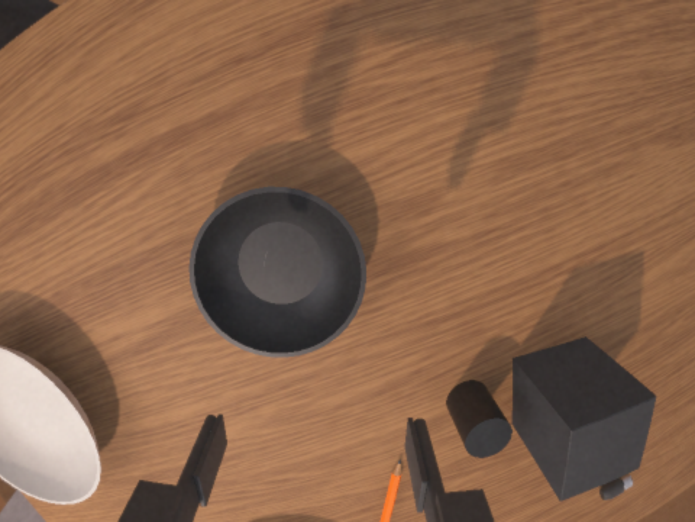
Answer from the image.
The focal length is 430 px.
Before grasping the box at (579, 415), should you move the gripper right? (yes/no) Yes.
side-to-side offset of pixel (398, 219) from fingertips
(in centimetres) Right: 4.7 centimetres.
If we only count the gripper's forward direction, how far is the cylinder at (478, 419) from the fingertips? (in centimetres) 7.8 centimetres.
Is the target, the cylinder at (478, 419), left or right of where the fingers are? Right.
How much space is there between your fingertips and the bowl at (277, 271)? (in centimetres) 12.3 centimetres.
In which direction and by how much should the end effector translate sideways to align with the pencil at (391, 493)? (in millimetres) Right: 54 millimetres.
